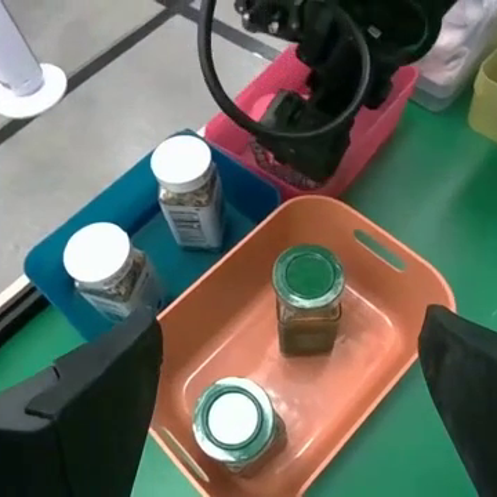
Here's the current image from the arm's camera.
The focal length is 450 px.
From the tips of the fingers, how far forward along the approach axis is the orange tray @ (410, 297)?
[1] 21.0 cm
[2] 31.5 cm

[1]

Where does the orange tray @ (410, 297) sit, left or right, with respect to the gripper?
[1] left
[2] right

[2]

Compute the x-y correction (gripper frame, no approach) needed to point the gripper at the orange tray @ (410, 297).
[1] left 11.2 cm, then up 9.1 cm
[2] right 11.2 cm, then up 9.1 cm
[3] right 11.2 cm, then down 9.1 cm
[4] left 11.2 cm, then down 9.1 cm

[3]

